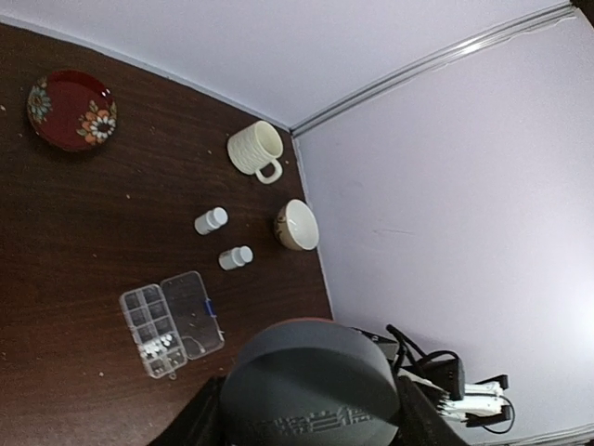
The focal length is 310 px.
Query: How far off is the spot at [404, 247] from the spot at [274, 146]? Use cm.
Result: 40.9 centimeters or so.
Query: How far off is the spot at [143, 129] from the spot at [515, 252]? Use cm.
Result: 82.4 centimeters or so.
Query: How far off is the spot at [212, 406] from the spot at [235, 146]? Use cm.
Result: 63.4 centimeters or so.
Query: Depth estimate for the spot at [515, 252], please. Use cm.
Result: Looks like 61.5 centimeters.
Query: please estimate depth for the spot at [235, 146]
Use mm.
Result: It's roughly 650 millimeters from the lens.
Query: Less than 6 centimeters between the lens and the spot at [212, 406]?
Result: no
